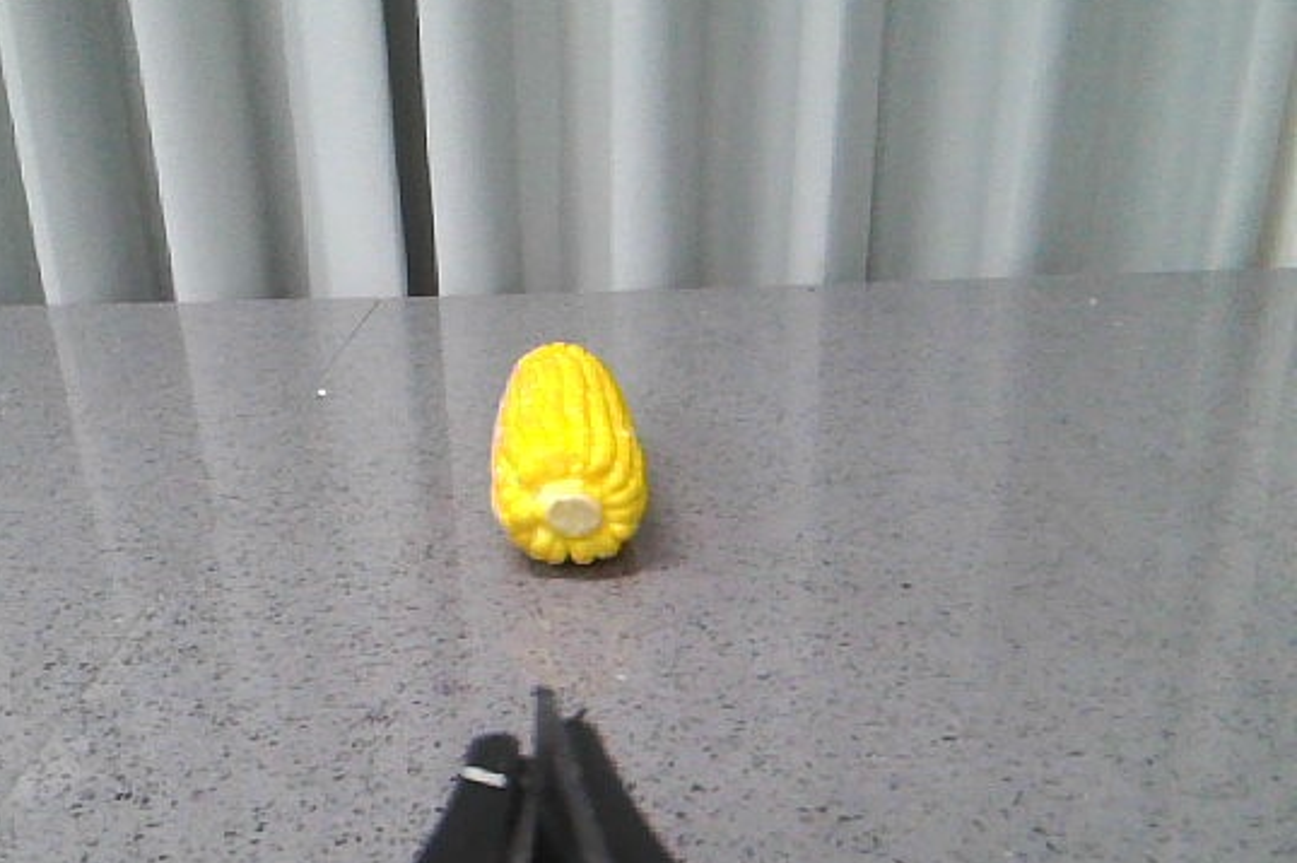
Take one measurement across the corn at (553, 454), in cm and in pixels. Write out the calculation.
Actual span ≈ 5.1 cm
Edge pixels: (490, 454), (644, 454)
Span in pixels = 644 - 490 = 154 px
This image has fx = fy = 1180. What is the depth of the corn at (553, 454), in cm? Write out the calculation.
Distance = focal length · actual span / span in pixels = 1180 · 5.1 / 154 = 39.1 cm
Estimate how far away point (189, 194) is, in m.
0.758
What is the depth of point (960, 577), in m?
0.369
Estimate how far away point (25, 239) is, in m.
0.791
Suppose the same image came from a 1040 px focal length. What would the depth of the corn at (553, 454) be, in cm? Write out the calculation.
Distance = focal length · actual span / span in pixels = 1040 · 5.1 / 154 = 34.4 cm
